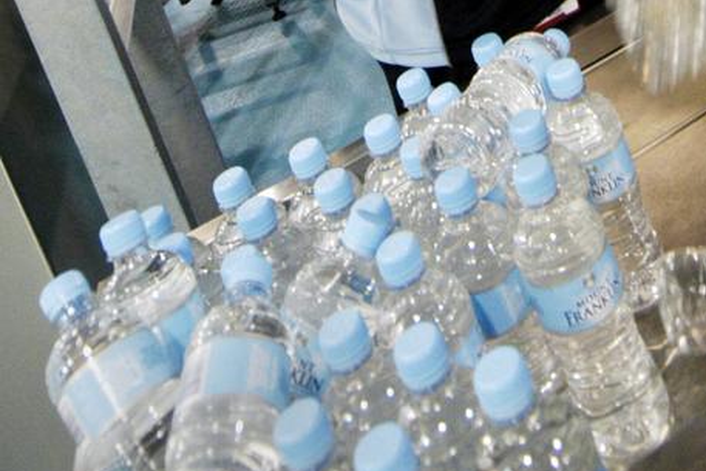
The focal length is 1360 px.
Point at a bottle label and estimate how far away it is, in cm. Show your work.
Location: (113, 383)
Endpoints: (67, 423), (161, 343)
Size in pixels = √((161 - 67)² + (423 - 343)²) = 123 px
Physical size ≈ 6.1 cm
Depth = focal length · physical size / size in pixels = 1360 · 6.1 / 123 = 67.4 cm
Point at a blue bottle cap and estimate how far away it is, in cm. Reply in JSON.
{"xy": [385, 464], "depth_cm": 57.5}
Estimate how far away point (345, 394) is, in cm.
68.8
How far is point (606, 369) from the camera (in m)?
0.808
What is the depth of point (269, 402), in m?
0.644
